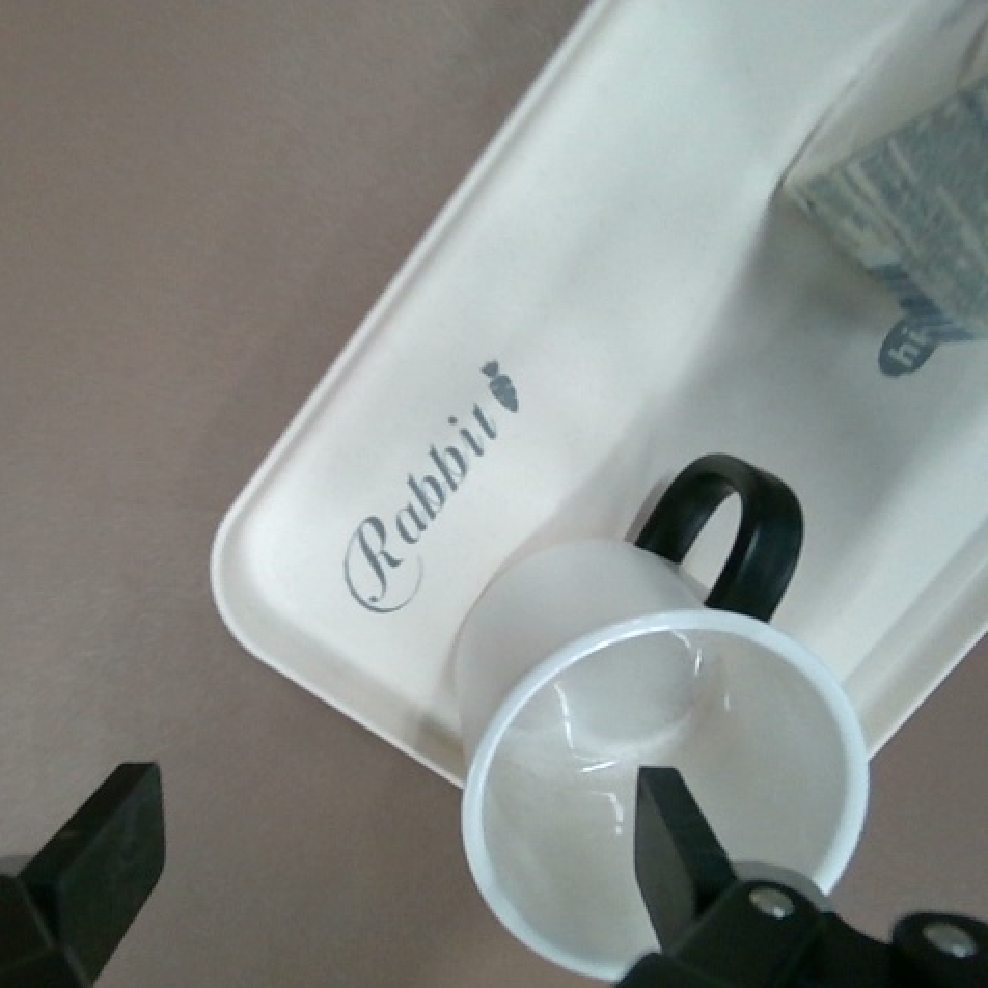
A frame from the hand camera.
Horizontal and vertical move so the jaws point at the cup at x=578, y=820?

right 5.0 centimetres and down 4.2 centimetres

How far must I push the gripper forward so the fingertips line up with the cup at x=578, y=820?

roughly 8.1 centimetres

